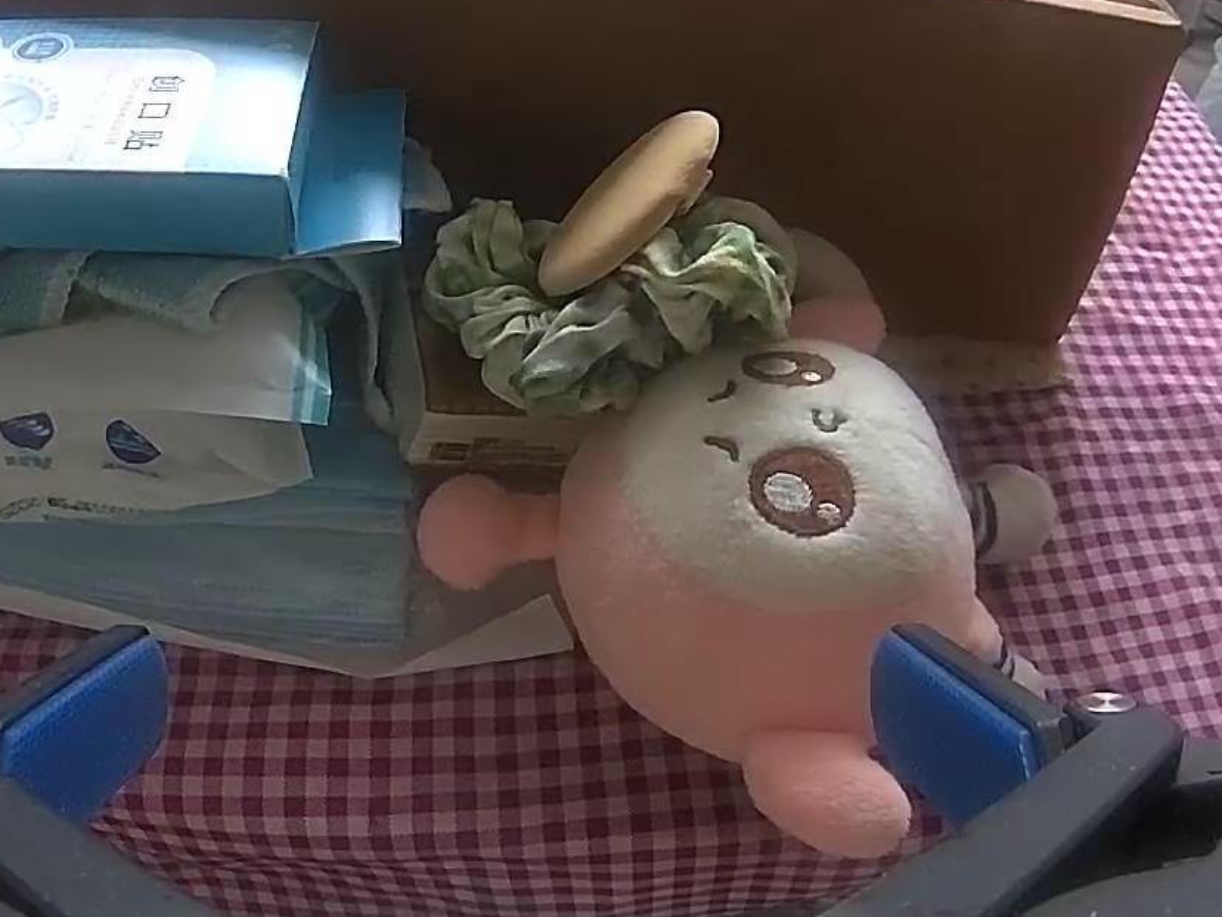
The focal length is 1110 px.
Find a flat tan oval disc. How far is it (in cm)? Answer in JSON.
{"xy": [629, 201], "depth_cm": 21.6}
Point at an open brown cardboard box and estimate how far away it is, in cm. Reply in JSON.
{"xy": [533, 16], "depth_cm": 25.3}
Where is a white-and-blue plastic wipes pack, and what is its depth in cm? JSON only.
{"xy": [46, 430], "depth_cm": 22.1}
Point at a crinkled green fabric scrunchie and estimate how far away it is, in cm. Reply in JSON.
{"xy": [607, 297], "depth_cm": 21.7}
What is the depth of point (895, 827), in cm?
17.3
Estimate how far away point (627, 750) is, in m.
0.231
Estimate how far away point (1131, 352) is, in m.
0.319
